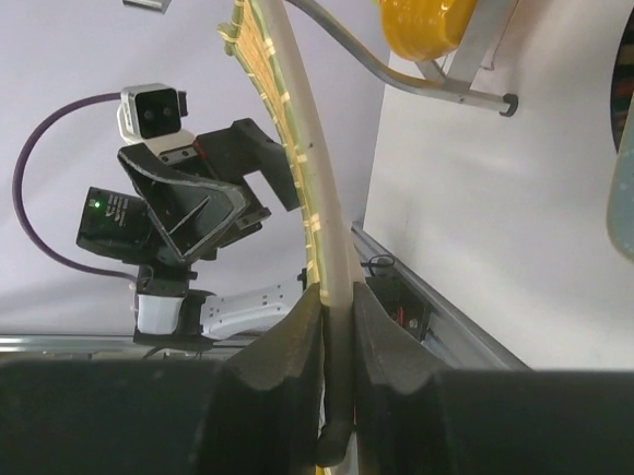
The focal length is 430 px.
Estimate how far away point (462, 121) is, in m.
0.54
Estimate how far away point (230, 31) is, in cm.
18.4
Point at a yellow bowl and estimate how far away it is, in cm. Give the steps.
Location: (429, 4)
Opposite edges: (382, 14), (471, 14)
Apparent size = 471 - 382 = 89 px
Actual size ≈ 8.1 cm
Depth = focal length × actual size / apparent size = 430 × 8.1 / 89 = 39.1 cm
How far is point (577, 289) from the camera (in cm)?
34.4
